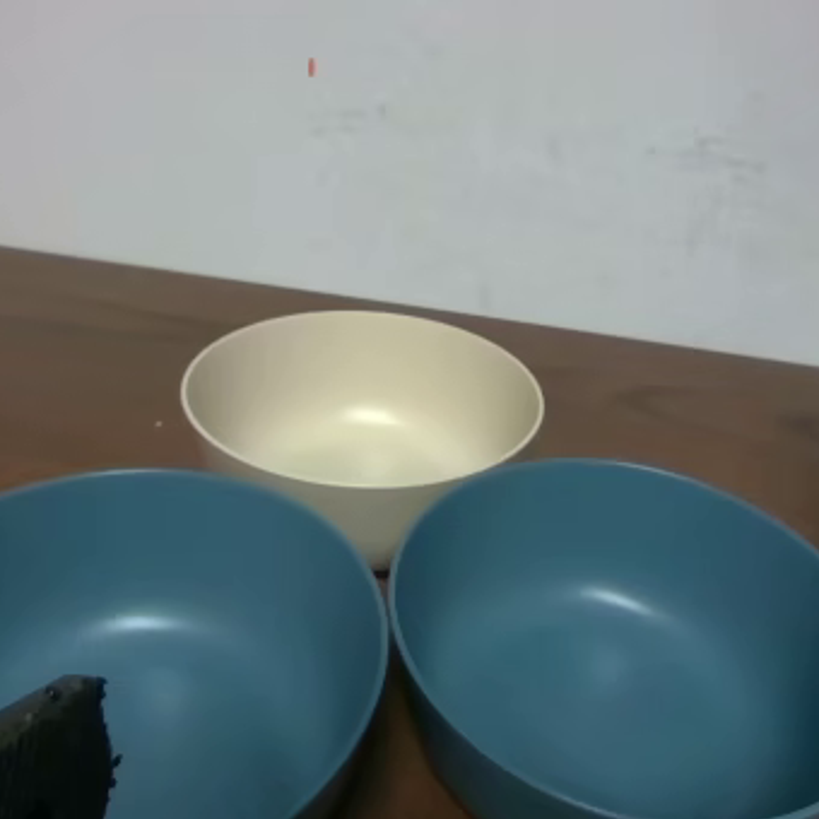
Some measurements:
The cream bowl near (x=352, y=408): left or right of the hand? Pretty sure it's left.
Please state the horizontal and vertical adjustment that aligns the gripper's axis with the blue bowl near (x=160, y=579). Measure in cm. Aligning the claw with the blue bowl near (x=160, y=579) in the end effector's frame takes 12.1 cm to the left and 11.3 cm down.
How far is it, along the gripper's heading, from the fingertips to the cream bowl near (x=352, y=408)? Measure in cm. 34.1 cm in the pointing direction.
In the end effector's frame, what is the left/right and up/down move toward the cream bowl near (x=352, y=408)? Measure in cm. Shift 6.7 cm to the left and 11.3 cm down.
